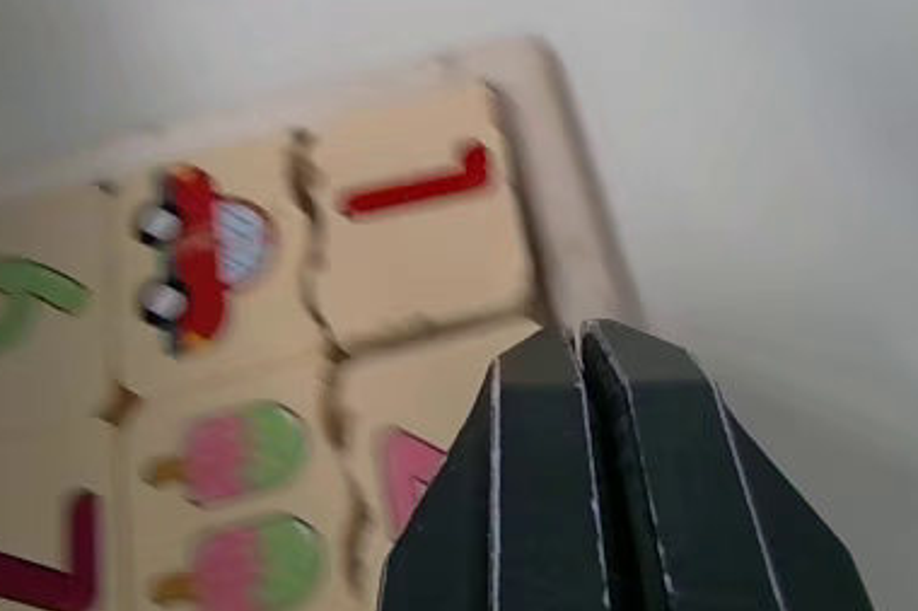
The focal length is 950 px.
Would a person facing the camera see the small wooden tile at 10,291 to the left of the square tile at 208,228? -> No.
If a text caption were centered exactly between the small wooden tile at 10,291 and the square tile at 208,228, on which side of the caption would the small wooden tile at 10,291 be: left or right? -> Left.
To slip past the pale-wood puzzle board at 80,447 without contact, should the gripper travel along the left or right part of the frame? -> Right.
